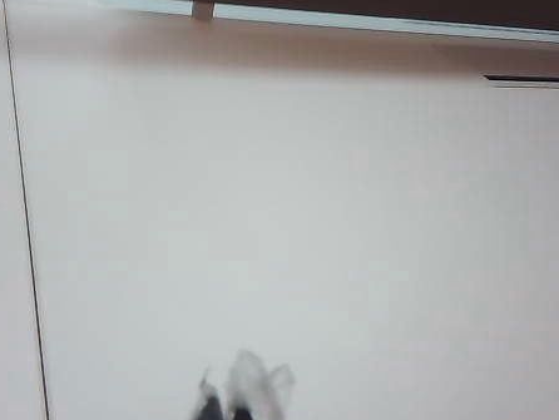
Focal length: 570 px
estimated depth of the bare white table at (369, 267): 0.359 metres
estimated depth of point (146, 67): 0.509 metres
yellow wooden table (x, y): Not in view
